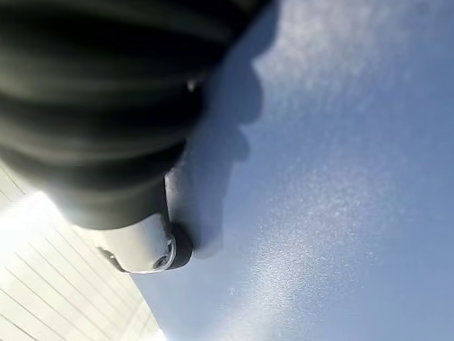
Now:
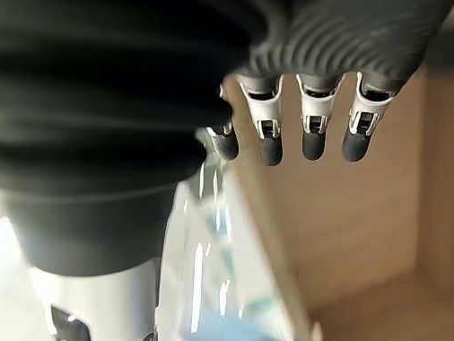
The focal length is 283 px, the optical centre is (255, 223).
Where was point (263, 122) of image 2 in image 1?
moved
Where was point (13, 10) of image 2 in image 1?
moved
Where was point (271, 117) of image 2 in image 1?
moved
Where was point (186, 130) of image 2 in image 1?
on the gripper
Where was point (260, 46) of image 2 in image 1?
moved
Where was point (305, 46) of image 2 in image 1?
moved
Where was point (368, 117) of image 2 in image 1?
moved
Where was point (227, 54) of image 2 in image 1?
on the gripper
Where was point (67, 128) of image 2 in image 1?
on the gripper
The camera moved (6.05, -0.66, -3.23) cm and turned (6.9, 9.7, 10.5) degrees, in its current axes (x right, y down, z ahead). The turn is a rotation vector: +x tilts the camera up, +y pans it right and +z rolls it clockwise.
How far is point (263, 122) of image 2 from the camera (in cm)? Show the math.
Same point in image 1: it moved, so can't triangulate
Depth ≈ 18.3 cm
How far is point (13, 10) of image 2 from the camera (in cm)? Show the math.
Same point in image 1: it moved, so can't triangulate
Depth ≈ 4.3 cm
